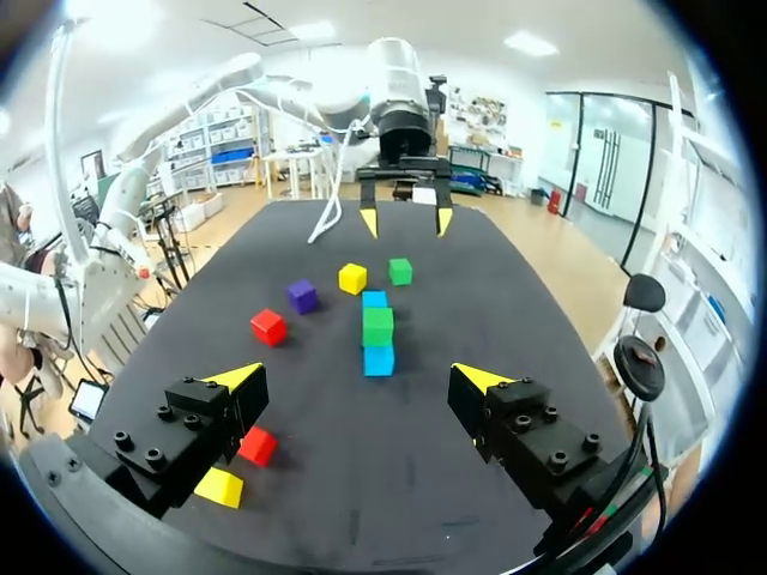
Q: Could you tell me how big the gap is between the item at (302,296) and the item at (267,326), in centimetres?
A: 3.9
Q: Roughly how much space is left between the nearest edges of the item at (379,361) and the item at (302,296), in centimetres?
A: 11.7
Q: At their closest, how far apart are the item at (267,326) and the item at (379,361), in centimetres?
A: 10.2
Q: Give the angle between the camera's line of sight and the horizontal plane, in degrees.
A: 36
